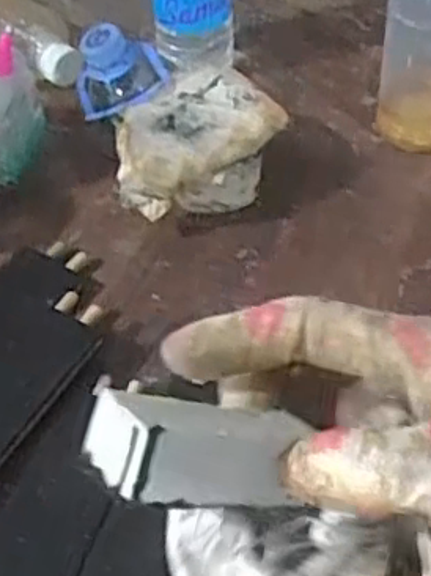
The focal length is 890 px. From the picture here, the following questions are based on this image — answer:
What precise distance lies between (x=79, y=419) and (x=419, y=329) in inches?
11.56

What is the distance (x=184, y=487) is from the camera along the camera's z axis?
252 millimetres

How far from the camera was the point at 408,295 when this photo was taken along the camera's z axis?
1.927ft

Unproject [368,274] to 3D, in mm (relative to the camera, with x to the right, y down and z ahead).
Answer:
(104, -9, 602)

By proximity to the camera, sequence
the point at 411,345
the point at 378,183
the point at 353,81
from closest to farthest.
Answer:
the point at 411,345 < the point at 378,183 < the point at 353,81

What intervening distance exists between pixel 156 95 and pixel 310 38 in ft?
0.640

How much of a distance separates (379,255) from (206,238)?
0.395 ft

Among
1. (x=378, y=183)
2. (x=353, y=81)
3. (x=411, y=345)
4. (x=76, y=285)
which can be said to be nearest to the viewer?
(x=411, y=345)

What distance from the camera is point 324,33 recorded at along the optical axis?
756 mm

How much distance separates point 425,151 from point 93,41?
25.9cm

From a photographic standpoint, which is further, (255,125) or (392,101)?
(392,101)

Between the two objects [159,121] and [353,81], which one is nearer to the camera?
[159,121]

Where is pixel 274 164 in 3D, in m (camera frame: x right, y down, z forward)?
(0.044, -0.093, 0.663)

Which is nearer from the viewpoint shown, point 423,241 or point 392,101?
point 423,241

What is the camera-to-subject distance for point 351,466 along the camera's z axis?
0.256 metres

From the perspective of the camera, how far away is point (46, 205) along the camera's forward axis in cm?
67.1

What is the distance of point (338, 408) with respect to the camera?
0.314 m

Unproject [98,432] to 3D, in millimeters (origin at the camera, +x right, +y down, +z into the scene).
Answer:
(-33, 41, 259)

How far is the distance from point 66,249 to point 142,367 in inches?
4.39

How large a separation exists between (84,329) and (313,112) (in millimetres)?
271

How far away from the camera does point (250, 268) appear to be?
61.0 centimetres

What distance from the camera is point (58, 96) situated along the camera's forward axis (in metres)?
0.702

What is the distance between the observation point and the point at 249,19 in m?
0.791
